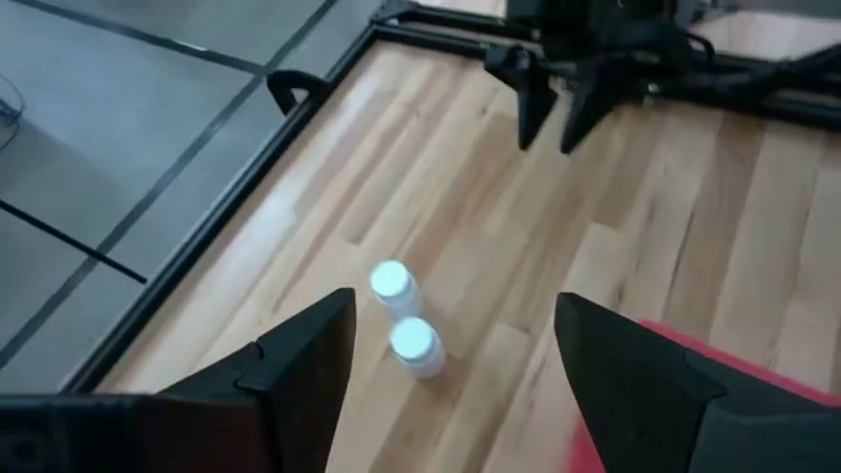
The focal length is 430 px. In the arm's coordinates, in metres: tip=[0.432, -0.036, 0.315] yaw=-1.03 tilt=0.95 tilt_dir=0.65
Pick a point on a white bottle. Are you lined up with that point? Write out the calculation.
White bottle: at (415, 342)
Spot straight below the gripper: (493, 461)
Gap right in the picture ≈ -0.055 m
Gap up in the picture ≈ 0.083 m
Picture right, in the arm's axes = (cos(yaw), sin(yaw)) = (cos(-1.03), sin(-1.03)) = (0.515, -0.857)
Picture up, in the arm's axes = (-sin(yaw), cos(yaw)) = (0.857, 0.515)
Move = gap right × picture right + gap up × picture up = -0.055 × (0.515, -0.857) + 0.083 × (0.857, 0.515) = (0.043, 0.090) m
Goal = tip + move = (0.432, -0.036) + (0.043, 0.090) = (0.475, 0.054) m
Distance to move = √(0.043² + 0.090²) = 0.100 m
Lined up (within 0.02 m)? 0.100 ≥ 0.02, so no
